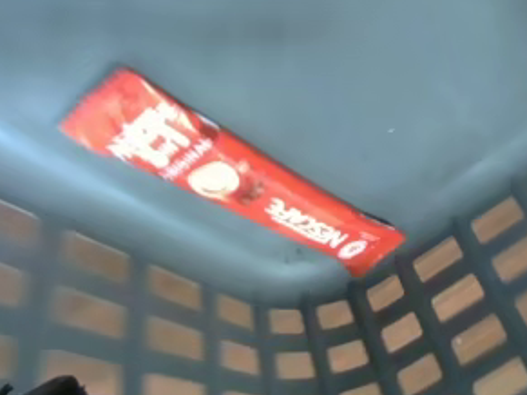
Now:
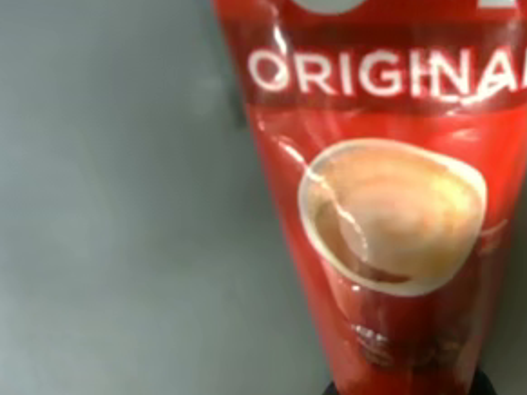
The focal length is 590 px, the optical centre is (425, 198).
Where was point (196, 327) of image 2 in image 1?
[195, 14]
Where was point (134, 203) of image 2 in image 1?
out of view
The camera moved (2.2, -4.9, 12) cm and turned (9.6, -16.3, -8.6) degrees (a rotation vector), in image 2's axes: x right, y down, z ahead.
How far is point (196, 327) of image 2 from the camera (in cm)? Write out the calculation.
In image 1: (195, 14)
Lens distortion: small
Corrected for the turn = (195, 14) rotated by (-9.6, 16.3, 8.6) degrees = (398, 109)
Parallax in y = 109 − 327 = -218 px
Pixels from centre = 109 − 198 = -89 px
Depth = (focal length × move down − pixels from centre × move ahead) / parallax = (590 × (-4.9) − (-89) × 12) / (-218) = (-2891 − (-1068)) / (-218) = -1823 / (-218) = 8.4 cm
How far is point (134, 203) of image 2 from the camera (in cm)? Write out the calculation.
In image 1: out of view, so can't triangulate
Depth ≈ 7.2 cm
